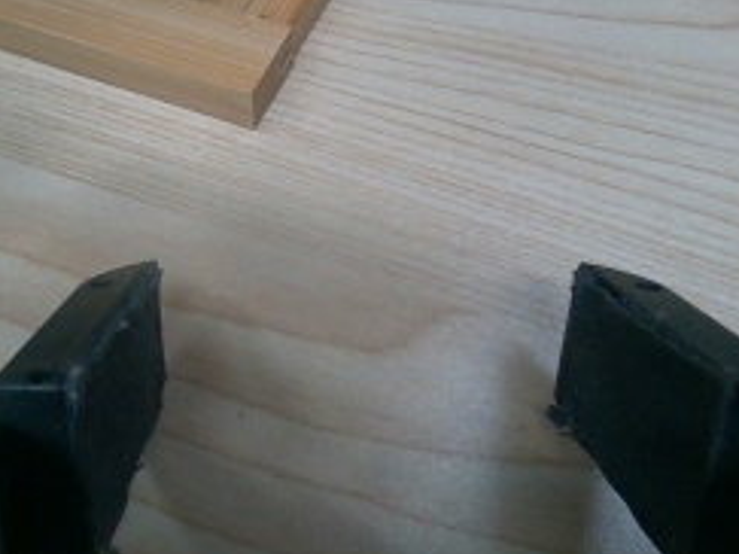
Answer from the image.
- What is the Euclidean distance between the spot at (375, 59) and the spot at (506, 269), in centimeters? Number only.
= 5.7
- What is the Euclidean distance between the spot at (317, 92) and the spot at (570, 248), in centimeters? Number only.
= 6.0
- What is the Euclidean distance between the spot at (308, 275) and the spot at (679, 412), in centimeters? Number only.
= 6.5
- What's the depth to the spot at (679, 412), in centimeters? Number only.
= 7.2
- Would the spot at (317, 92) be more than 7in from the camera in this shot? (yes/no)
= No.
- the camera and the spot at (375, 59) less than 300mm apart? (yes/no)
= Yes.
